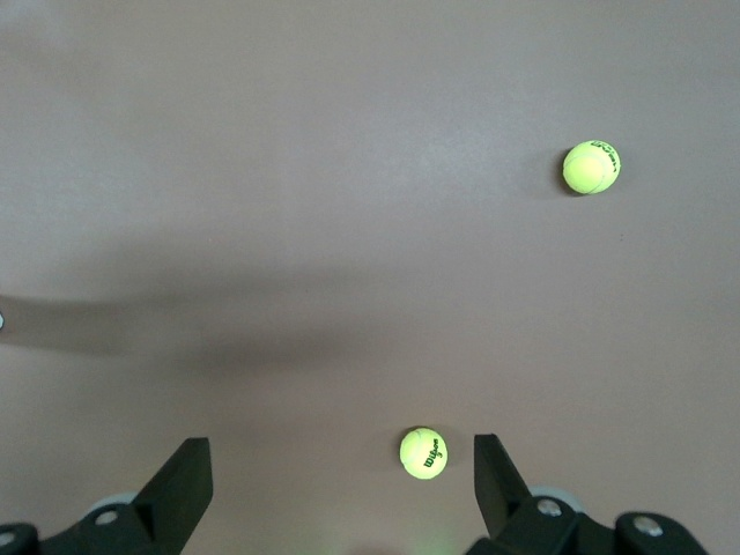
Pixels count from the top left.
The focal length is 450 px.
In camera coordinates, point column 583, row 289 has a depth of 24.9 in.
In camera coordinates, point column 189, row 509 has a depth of 5.4 in.
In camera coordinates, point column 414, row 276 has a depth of 25.0 in.
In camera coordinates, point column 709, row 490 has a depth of 26.7 in.
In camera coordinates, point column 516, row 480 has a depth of 4.7 in.
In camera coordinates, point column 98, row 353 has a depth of 26.0 in.
